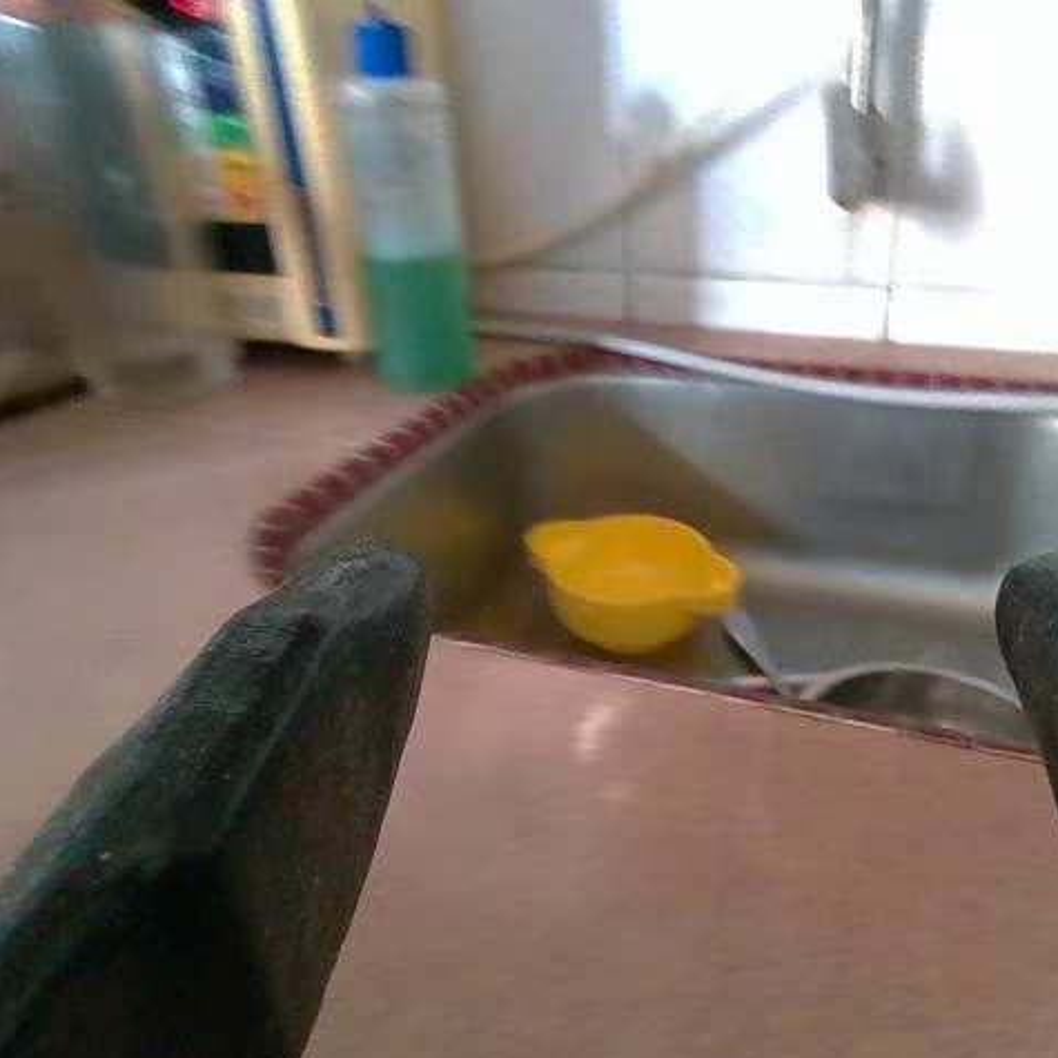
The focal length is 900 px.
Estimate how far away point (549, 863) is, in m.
0.221
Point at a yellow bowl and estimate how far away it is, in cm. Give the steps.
Location: (631, 580)
Endpoints: (549, 592), (737, 573)
Span in the image = sqrt((737 - 549)^2 + (592 - 573)^2) = 189 px
Physical span ≈ 11.7 cm
Distance = focal length * physical span / span in the image = 900 * 11.7 / 189 = 55.7 cm
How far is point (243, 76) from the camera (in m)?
0.491
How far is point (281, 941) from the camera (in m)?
0.064
